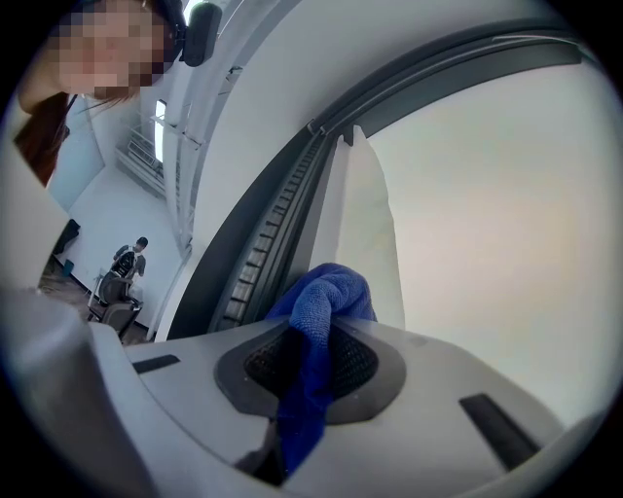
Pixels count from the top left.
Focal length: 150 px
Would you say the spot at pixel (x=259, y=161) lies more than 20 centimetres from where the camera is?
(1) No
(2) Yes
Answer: (2)
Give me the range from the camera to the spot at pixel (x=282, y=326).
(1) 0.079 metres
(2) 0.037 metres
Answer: (1)
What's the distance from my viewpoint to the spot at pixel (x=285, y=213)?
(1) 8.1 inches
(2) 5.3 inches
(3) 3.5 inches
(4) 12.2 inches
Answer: (2)
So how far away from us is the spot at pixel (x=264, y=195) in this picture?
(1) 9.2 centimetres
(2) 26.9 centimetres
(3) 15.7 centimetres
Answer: (3)
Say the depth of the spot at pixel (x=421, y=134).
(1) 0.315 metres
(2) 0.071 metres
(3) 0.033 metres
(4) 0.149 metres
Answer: (4)
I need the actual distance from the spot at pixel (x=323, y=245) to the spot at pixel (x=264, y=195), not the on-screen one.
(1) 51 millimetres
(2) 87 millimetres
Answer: (2)
